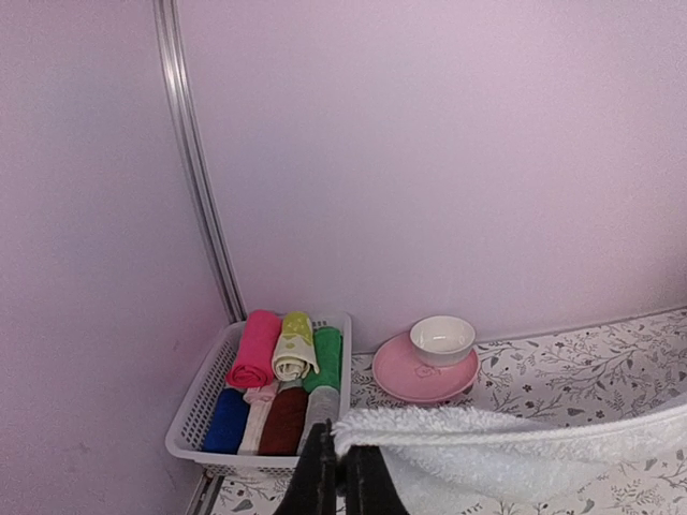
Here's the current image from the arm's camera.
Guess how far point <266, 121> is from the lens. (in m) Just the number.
0.582

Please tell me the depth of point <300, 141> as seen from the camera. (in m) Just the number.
0.591

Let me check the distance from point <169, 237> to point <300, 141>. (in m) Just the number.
0.269

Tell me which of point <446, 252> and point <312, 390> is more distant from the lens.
point <446, 252>

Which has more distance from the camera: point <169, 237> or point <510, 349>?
point <510, 349>

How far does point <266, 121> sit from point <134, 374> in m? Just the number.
0.446

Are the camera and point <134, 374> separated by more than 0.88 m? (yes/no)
No.

